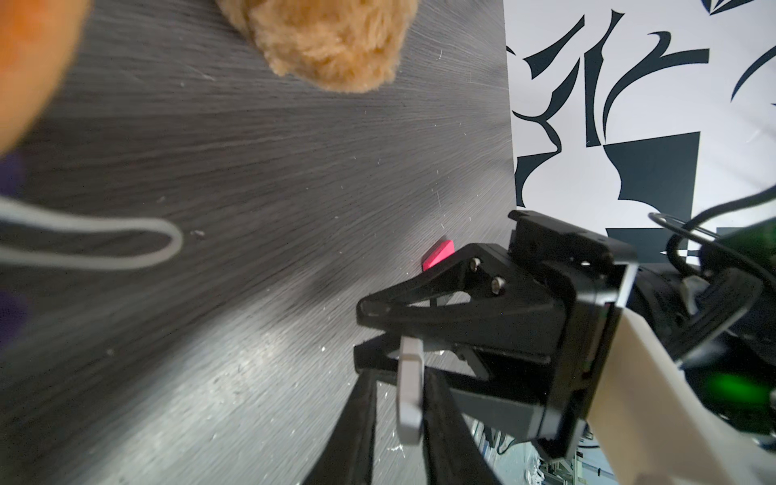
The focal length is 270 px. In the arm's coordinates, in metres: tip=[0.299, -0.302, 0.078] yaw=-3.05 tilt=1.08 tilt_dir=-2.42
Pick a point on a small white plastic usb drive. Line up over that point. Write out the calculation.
Small white plastic usb drive: pixel (409, 391)
Going straight down, the gripper lands at: (286, 352)
Error right in the image ≈ -0.008 m, ignoring height (the point only appears right of the landing spot because of the viewpoint)
Error up in the image ≈ 0.005 m, ignoring height (the point only appears below the landing spot because of the viewpoint)
Image right, in the arm's axes = (cos(yaw), sin(yaw)) = (cos(-3.05), sin(-3.05)) = (-0.996, -0.091)
Image up, in the arm's axes = (-sin(yaw), cos(yaw)) = (0.091, -0.996)
Move = error right × image right + error up × image up = -0.008 × (-0.996, -0.091) + 0.005 × (0.091, -0.996) = (0.008, -0.004) m
Goal = tip + move = (0.299, -0.302) + (0.008, -0.004) = (0.307, -0.306) m
Length of the move = √(0.008² + (-0.004)²) = 0.009 m
Lined up to begin with (within 0.02 m)? 0.009 < 0.02, so yes
